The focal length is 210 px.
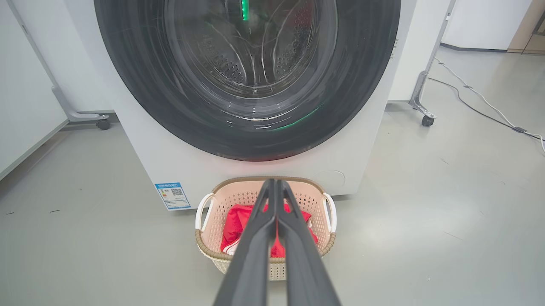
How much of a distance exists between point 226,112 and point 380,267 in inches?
20.46

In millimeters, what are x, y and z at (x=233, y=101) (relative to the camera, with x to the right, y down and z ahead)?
(-78, -124, 417)

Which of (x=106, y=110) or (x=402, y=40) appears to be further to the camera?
(x=106, y=110)

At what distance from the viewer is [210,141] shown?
432mm

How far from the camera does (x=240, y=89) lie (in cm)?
42.1

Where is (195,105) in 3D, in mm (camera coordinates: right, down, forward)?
(-145, -109, 392)

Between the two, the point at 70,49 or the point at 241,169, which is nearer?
the point at 241,169

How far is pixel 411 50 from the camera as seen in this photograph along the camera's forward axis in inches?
37.42

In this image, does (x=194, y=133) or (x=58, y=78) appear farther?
(x=58, y=78)

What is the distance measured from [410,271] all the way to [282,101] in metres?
0.527

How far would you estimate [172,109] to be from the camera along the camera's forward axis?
1.275 feet

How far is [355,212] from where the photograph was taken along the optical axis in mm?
635

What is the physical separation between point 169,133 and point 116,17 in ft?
0.727

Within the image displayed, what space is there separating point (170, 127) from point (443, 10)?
3.907 feet

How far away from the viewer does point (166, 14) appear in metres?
0.336

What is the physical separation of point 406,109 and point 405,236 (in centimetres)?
87.6

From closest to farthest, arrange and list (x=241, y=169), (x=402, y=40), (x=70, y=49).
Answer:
(x=402, y=40)
(x=241, y=169)
(x=70, y=49)

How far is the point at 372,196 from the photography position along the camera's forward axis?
2.286 ft

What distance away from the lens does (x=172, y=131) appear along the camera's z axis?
1.350 feet

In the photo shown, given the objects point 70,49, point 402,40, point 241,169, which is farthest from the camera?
point 70,49

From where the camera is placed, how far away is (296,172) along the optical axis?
567mm

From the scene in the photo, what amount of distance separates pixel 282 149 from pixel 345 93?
16.7 cm

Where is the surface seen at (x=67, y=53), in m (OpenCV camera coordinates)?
(-0.859, -0.458, 0.820)
